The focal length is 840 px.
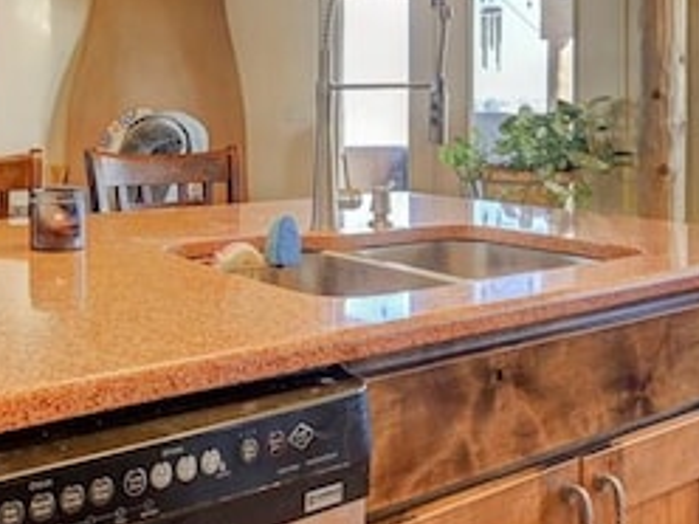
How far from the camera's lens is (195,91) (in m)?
5.95

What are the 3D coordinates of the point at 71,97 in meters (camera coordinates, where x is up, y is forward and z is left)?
(1.24, 6.03, 2.10)

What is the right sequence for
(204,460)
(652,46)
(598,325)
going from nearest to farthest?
(204,460)
(598,325)
(652,46)

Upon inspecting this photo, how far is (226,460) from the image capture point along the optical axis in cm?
80

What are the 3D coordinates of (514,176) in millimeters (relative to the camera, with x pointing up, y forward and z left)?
(419, 4141, -716)

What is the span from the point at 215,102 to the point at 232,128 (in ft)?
0.73

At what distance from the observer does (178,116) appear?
5.71 metres

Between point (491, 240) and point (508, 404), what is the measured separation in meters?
0.68

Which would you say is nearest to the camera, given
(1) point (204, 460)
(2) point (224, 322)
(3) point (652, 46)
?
(1) point (204, 460)

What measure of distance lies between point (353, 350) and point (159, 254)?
50cm

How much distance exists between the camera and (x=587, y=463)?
50.6 inches

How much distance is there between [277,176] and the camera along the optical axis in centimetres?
586

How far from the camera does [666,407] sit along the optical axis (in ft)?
4.62

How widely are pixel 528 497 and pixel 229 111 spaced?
16.8 ft

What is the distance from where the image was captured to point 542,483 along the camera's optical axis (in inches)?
48.4

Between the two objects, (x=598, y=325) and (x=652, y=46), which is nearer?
(x=598, y=325)

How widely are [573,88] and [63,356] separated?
3.73 meters

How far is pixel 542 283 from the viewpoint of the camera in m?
1.25

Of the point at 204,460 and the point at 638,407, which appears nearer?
the point at 204,460

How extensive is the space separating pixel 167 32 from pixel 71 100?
91 cm

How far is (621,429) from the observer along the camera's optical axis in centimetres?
134

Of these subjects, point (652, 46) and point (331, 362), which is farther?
point (652, 46)

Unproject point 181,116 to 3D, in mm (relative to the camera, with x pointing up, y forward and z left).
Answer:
(1016, 5747, 1174)
